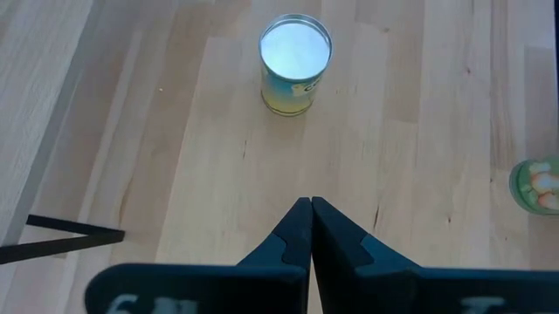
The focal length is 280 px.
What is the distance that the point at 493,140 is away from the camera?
1.168 feet

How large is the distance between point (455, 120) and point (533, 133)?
10.4 cm

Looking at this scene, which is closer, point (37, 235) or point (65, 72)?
point (65, 72)

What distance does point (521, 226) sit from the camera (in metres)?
0.34

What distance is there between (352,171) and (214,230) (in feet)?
0.57

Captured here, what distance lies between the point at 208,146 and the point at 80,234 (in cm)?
16.9

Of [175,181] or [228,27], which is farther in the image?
[228,27]

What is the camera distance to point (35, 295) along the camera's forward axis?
11.63 inches

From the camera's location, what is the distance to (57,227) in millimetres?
309

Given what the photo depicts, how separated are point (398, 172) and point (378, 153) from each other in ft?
0.11

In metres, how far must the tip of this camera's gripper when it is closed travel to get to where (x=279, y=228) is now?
0.04

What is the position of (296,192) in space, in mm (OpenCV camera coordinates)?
(17, 38, 331)

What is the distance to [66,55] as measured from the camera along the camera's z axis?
194 millimetres

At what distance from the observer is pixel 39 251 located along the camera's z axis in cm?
19.4

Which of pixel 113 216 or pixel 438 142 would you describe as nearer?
pixel 113 216

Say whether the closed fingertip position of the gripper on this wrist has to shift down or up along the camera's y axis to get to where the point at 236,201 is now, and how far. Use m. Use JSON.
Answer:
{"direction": "down", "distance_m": 0.029}

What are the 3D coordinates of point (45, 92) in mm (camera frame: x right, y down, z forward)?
(-159, -45, 188)

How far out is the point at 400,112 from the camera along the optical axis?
0.36 m

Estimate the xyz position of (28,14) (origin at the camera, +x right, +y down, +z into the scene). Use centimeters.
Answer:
(-17.9, -10.3, 19.8)

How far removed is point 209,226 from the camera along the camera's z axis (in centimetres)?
31.9

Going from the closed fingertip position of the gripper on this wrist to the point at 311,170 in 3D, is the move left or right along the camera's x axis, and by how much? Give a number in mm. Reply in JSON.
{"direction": "right", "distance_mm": 25}

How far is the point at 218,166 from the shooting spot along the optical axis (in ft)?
1.09

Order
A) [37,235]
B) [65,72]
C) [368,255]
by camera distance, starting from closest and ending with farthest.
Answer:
[368,255]
[65,72]
[37,235]

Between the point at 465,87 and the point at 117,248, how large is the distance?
1.539 ft

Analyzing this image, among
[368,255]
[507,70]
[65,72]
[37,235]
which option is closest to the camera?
[368,255]

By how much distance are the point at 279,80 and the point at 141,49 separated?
0.21m

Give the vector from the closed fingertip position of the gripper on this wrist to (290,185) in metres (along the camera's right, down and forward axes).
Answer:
(0.000, 0.011, 0.223)
